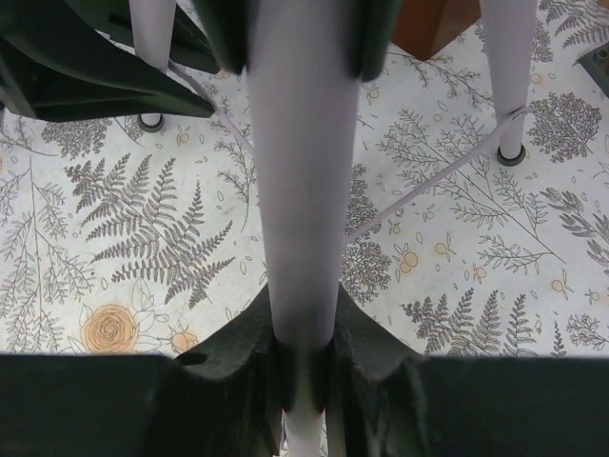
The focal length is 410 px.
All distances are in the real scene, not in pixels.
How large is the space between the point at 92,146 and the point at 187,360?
12.46 inches

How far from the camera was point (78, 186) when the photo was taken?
1.079 ft

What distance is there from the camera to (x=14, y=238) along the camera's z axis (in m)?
0.320

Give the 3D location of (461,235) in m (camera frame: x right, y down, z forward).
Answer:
(0.119, 0.005, 0.310)

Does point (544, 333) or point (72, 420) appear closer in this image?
point (72, 420)

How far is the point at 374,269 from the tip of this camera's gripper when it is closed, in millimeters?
166

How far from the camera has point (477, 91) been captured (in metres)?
0.338

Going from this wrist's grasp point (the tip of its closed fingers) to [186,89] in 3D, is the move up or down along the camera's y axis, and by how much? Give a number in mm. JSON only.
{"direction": "up", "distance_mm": 83}

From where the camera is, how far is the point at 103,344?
0.981ft

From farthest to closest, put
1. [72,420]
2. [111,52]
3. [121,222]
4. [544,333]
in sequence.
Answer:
1. [121,222]
2. [544,333]
3. [111,52]
4. [72,420]

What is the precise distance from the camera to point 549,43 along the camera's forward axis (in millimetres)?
347

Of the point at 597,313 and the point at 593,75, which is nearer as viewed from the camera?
the point at 597,313

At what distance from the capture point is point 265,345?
86 millimetres

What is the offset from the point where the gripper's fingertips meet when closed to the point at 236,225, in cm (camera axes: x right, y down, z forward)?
(-5.2, -2.2, 16.8)

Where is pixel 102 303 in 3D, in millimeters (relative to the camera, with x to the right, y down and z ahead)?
(-151, 56, 306)

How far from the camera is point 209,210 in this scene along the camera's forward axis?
321 millimetres

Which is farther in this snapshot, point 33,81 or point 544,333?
point 544,333

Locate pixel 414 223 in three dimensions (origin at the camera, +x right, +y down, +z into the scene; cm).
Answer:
(8.4, -0.4, 31.4)

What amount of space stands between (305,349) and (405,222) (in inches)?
9.33

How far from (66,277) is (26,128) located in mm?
135

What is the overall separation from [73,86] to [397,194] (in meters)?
0.227

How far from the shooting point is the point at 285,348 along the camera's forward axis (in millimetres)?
93

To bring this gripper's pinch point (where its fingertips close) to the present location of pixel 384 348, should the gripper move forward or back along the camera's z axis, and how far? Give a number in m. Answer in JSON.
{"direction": "back", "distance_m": 0.068}

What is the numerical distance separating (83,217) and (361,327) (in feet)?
0.973

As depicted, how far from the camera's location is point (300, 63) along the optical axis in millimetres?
51

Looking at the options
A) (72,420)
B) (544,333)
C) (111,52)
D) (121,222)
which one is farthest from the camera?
(121,222)
